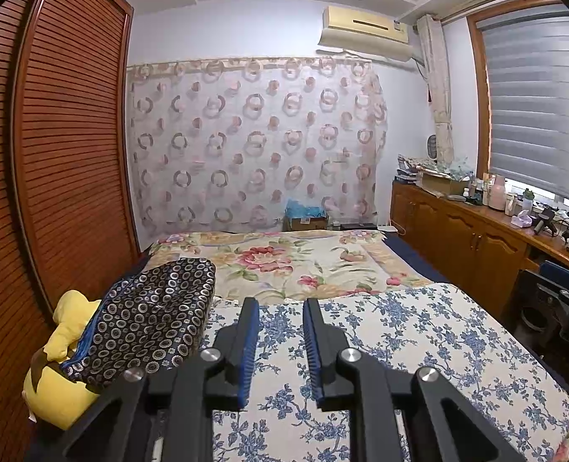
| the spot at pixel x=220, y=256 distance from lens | 1.3 metres |
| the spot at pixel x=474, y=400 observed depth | 0.2 metres |
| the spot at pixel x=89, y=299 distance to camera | 0.7 metres |
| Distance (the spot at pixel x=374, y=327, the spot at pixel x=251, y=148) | 1.9 metres |
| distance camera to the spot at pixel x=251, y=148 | 2.0 metres |
